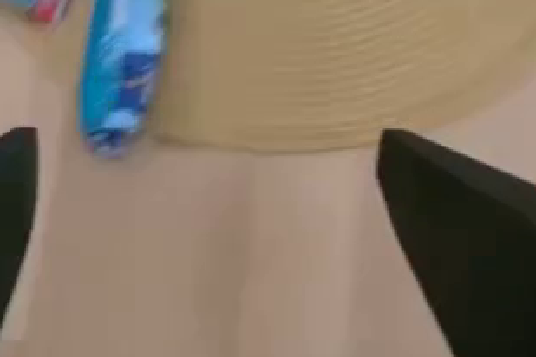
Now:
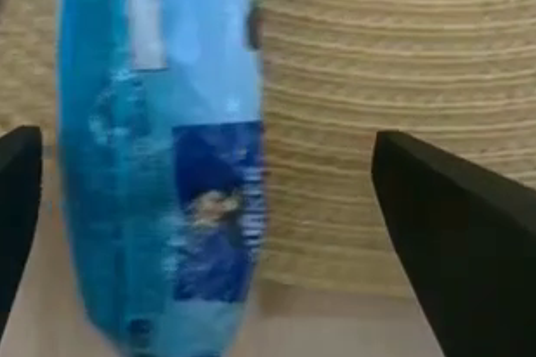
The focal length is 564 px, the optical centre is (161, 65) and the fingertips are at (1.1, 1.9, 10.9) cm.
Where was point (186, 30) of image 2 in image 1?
[135, 17]
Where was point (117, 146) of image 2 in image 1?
[104, 54]
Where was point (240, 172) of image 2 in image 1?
[145, 70]
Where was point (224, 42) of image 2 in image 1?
[148, 23]
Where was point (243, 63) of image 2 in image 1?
[155, 31]
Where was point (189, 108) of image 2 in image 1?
[132, 45]
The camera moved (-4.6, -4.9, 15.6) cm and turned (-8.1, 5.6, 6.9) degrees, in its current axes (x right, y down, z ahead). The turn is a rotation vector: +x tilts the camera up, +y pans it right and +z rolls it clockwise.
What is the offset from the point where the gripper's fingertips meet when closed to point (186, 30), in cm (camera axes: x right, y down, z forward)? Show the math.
Same point in image 1: (135, 17)
Lens distortion: small
Corrected for the turn = (135, 17) rotated by (8.1, -5.6, -6.9) degrees = (67, -59)
Disparity in x = 67 - 186 = -119 px
Pixels from centre = 67 - 161 = -94 px
Depth = (focal length * move right - pixels from centre * move ahead) / disparity = (564 * (-4.6) - (-94) * 15.6) / (-119) = (-2594.4 - (-1466.4)) / (-119) = -1128 / (-119) = 9.5 cm
Right of the camera = (x - centre x) * depth / focal length = (186 - 161) * 9.5 / 564 = 0.4 cm
Down from the camera = (y - centre y) * depth / focal length = (30 - 65) * 9.5 / 564 = -0.6 cm
From the fingertips = (right, down, depth) - fingertips = (0.4, -0.6, 9.5) - (1.1, 1.9, 10.9) = (-0.7, -2.5, -1.4) cm
Would the fingertips close on that exact spot? no
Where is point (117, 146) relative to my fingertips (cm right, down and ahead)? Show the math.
Same point in image 1: (104, 54)
Lens distortion: small
Corrected for the turn = (104, 54) rotated by (8.1, -5.6, -6.9) degrees = (41, -17)
Disparity in y = -17 - 146 = -163 px
Pixels from centre = -17 - 65 = -82 px
Depth = (focal length * move down - pixels from centre * move ahead) / disparity = (564 * (-4.9) - (-82) * 15.6) / (-163) = (-2763.6 - (-1279.2)) / (-163) = -1484.4 / (-163) = 9.1 cm
Right of the camera = (x - centre x) * depth / focal length = (117 - 161) * 9.1 / 564 = -0.7 cm
Down from the camera = (y - centre y) * depth / focal length = (146 - 65) * 9.1 / 564 = 1.3 cm
From the fingertips = (right, down, depth) - fingertips = (-0.7, 1.3, 9.1) - (1.1, 1.9, 10.9) = (-1.8, -0.6, -1.8) cm
Would the fingertips close on that exact spot? maybe
